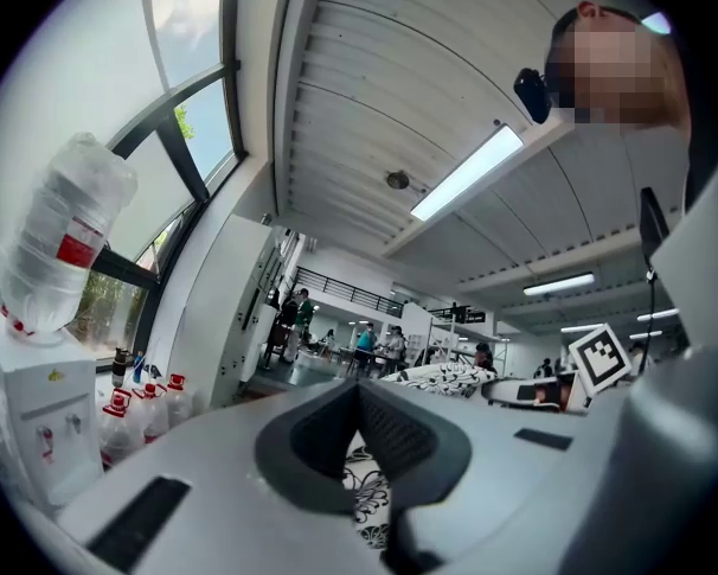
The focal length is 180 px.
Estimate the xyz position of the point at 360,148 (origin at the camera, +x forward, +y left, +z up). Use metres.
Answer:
(1.560, -0.019, 1.399)

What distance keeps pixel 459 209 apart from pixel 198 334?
288.3 centimetres

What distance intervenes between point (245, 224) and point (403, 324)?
553.7cm

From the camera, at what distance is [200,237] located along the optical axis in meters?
1.192

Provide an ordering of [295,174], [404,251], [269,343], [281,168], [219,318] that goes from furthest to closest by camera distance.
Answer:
1. [404,251]
2. [269,343]
3. [295,174]
4. [281,168]
5. [219,318]

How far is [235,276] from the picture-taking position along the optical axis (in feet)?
4.080

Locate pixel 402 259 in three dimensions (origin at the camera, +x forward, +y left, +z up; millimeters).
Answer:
(3295, -809, 536)

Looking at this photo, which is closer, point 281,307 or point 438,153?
point 438,153

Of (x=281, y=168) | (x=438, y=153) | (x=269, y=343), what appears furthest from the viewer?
(x=269, y=343)

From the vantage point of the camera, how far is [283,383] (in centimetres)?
234.9

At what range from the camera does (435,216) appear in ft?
6.189

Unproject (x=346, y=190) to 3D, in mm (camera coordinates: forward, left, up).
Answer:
(2153, 159, 1252)

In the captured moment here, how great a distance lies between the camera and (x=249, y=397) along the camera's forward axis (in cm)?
175.5

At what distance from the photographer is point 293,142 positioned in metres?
1.606

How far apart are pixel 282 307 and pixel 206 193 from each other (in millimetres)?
2059

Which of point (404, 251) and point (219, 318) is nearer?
point (219, 318)

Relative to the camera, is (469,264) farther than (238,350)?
Yes

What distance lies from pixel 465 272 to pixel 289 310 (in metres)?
3.347

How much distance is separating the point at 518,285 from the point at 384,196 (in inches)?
123.88

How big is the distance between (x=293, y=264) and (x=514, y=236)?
5.690m

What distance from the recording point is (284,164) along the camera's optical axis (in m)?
1.762

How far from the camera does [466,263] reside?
295.1 centimetres

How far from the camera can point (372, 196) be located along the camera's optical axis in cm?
215.5
